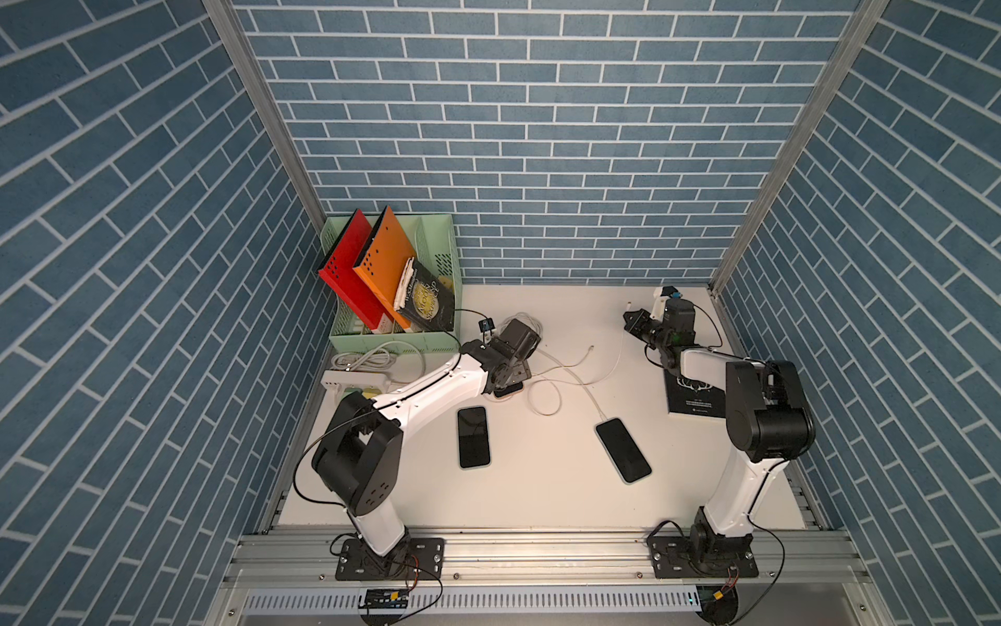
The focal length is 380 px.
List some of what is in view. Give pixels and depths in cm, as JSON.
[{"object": "black phone dark case", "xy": [615, 439], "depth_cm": 90.7}, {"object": "aluminium front rail", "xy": [471, 559], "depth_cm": 76.5}, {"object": "power strip white cord", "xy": [368, 358], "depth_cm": 100.9}, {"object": "red folder", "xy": [338, 268], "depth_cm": 87.6}, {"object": "small black controller board", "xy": [375, 599], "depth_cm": 73.8}, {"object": "orange folder", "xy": [383, 264], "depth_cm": 95.4}]
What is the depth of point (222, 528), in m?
0.724
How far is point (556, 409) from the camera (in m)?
0.962
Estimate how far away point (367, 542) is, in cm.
59.9
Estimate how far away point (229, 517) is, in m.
0.741
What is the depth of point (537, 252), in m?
1.173
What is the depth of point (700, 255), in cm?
118.8
